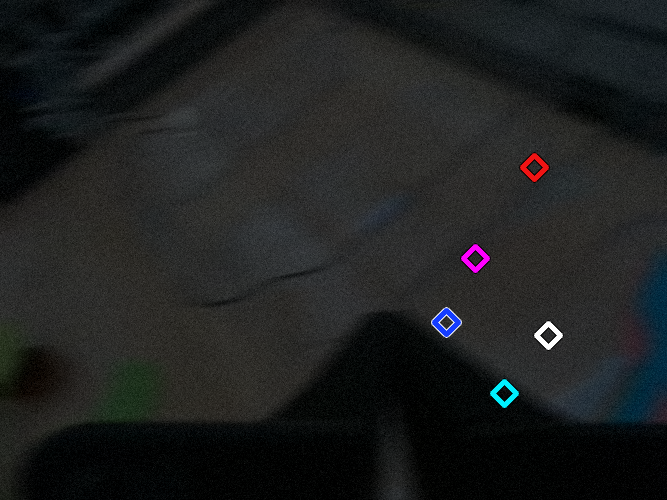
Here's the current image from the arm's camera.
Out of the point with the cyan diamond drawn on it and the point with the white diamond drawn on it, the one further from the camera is the point with the white diamond drawn on it.
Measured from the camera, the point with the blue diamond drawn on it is 10 inches away.
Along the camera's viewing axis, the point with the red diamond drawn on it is 12 inches out.
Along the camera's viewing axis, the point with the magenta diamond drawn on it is 11 inches out.
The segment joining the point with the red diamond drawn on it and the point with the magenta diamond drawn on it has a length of 3 inches.
